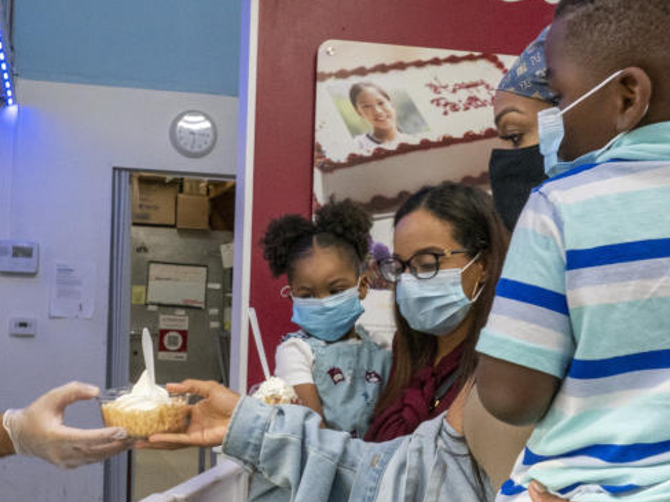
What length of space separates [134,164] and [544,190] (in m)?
5.50

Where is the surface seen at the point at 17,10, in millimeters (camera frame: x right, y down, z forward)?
(-2134, -1611, 6386)

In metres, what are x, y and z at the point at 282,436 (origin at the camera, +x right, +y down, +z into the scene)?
(-0.08, 0.30, 1.49)

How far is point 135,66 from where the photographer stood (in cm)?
644

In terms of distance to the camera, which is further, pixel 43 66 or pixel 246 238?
pixel 43 66

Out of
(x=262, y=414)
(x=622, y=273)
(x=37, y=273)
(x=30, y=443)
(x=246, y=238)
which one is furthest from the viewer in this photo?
(x=37, y=273)

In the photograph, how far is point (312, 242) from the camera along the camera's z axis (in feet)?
9.65

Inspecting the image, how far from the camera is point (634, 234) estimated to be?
961 mm

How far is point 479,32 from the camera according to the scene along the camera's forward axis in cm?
380

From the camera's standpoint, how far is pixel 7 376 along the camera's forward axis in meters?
5.88

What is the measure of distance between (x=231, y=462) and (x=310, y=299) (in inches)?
21.8

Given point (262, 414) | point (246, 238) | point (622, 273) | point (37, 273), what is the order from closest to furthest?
point (622, 273), point (262, 414), point (246, 238), point (37, 273)

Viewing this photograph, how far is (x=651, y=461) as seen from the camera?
0.94 metres

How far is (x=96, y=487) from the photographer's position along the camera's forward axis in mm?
6170

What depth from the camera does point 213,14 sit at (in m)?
6.73

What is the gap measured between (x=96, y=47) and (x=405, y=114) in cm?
340

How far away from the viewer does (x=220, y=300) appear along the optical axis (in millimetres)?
7317

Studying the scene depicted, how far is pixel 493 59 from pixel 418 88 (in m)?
0.33

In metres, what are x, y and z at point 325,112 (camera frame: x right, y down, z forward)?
(-0.04, -0.52, 3.60)

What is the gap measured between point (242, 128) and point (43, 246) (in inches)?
117

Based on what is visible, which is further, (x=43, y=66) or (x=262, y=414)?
(x=43, y=66)

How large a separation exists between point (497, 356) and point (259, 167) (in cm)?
266

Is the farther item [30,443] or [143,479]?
[143,479]
